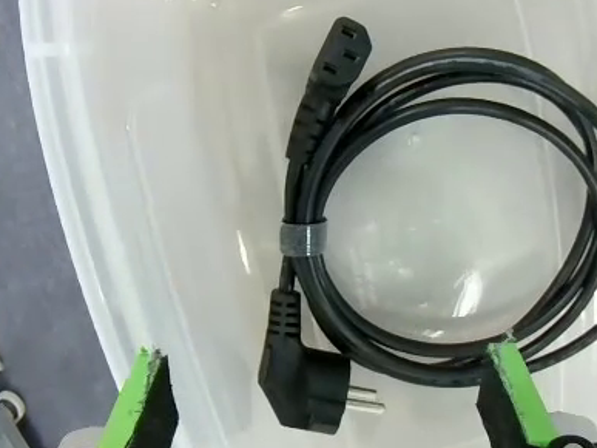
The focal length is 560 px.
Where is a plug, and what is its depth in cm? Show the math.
Location: (303, 379)
Opposite edges: (267, 397), (326, 352)
Size in the image = √((326 − 267)² + (397 − 352)²) = 74 px
Actual size ≈ 3.2 cm
Distance from the camera = focal length × actual size ÷ size in the image = 560 × 3.2 ÷ 74 = 24.2 cm
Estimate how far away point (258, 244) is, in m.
0.251
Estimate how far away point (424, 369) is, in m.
0.240
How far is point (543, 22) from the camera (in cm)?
22.7
